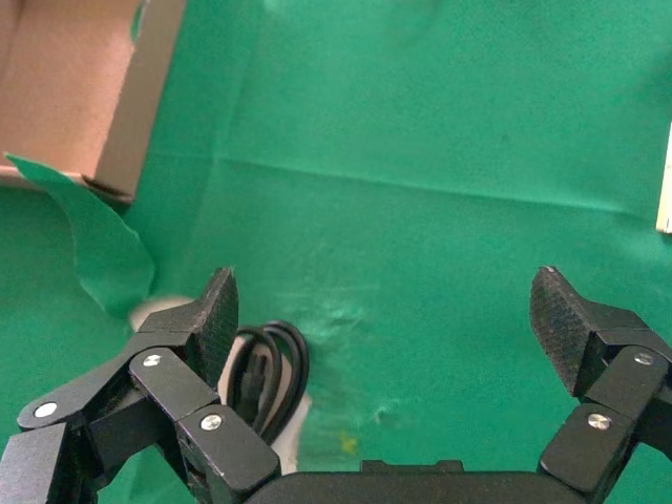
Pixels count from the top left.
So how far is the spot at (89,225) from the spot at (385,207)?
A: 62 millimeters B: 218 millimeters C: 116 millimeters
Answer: B
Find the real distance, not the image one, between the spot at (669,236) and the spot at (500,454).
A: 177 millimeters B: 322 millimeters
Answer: A
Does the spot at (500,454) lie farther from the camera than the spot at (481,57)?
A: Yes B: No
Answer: B
